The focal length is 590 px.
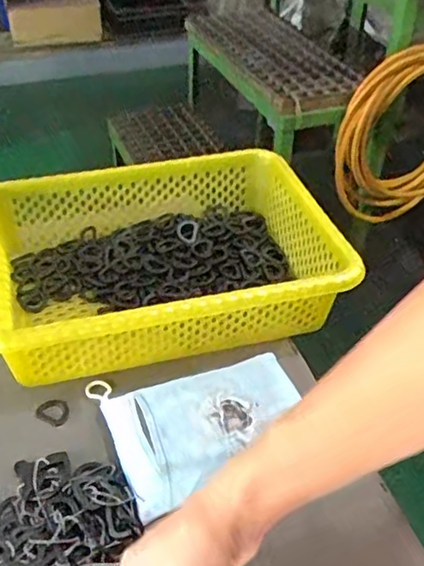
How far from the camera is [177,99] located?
197.2 centimetres

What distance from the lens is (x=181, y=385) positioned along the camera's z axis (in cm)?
51.6

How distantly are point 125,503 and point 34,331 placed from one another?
0.505 feet

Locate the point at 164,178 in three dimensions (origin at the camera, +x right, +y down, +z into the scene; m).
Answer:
(-0.057, -0.123, 0.704)

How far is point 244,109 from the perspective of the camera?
212.5cm

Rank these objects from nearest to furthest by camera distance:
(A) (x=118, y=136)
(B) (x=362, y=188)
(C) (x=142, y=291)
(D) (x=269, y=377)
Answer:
(D) (x=269, y=377) → (C) (x=142, y=291) → (B) (x=362, y=188) → (A) (x=118, y=136)

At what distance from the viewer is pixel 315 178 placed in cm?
145.2

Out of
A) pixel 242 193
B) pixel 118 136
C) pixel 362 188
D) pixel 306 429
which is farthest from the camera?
pixel 118 136

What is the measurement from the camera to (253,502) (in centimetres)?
32.0

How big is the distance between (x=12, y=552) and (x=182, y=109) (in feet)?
5.785

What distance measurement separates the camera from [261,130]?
2.141 m

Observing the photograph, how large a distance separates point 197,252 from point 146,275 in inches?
2.64

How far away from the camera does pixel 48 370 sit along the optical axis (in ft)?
1.709

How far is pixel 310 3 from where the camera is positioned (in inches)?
92.92

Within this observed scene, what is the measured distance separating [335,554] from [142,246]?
40.1 cm

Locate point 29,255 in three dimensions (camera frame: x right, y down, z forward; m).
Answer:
(-0.212, -0.032, 0.679)

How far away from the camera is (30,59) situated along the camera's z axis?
2.615 m

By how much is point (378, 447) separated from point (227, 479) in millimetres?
85

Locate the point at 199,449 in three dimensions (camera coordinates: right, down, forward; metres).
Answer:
(-0.010, 0.132, 0.461)

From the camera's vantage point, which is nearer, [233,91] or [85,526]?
[85,526]

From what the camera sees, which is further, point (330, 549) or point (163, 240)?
point (163, 240)

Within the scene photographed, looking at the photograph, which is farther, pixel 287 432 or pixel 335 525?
pixel 335 525

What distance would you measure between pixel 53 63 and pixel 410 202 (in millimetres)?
1834
